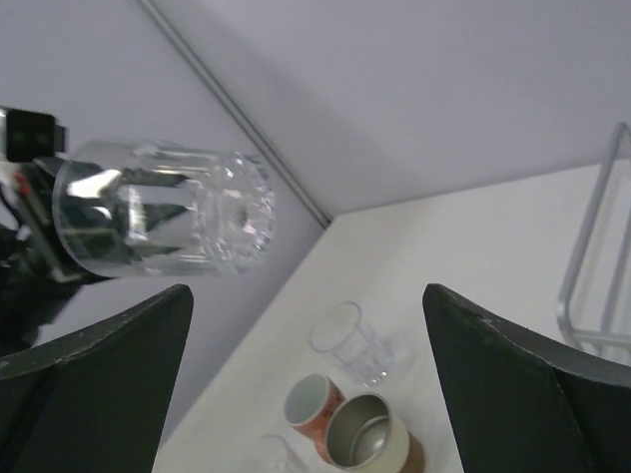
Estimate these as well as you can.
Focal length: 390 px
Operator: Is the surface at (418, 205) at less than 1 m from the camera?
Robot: yes
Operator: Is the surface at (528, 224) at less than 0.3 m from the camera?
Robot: no
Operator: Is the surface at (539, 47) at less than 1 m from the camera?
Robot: yes
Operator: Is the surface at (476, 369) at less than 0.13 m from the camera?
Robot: yes
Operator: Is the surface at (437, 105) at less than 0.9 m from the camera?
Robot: yes
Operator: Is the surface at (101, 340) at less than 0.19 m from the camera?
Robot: yes
